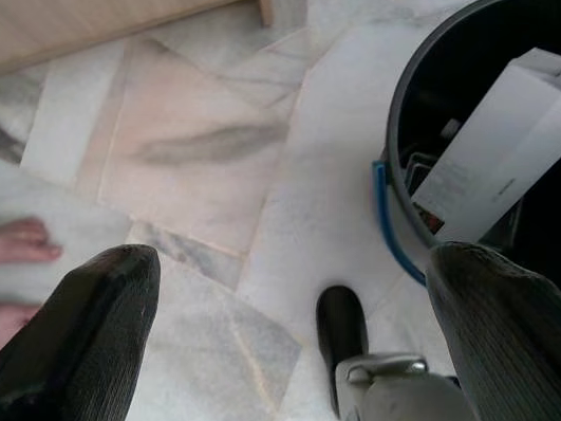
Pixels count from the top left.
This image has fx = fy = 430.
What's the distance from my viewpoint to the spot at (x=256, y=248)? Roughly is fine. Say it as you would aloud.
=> Six hundred fifty-nine millimetres
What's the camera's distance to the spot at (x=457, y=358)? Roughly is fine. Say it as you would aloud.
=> Ninety-one millimetres
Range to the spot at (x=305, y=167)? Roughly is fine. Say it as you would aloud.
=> Six hundred seventy-six millimetres
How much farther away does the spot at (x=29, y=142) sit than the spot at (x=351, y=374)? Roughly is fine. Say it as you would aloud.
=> Three hundred sixteen millimetres
